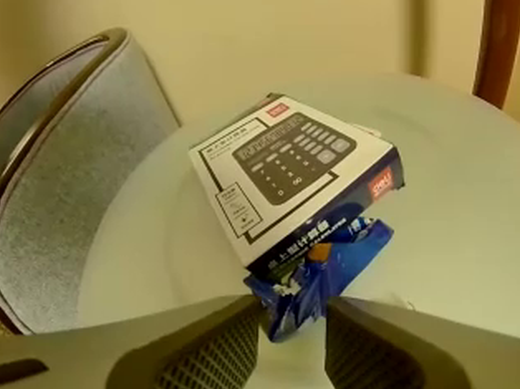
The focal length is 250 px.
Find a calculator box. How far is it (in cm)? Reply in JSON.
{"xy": [285, 174], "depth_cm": 18.0}
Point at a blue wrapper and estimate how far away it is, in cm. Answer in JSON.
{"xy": [297, 297], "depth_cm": 13.3}
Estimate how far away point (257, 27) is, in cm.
58.3
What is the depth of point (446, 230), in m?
0.17
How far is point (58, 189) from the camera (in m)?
0.27
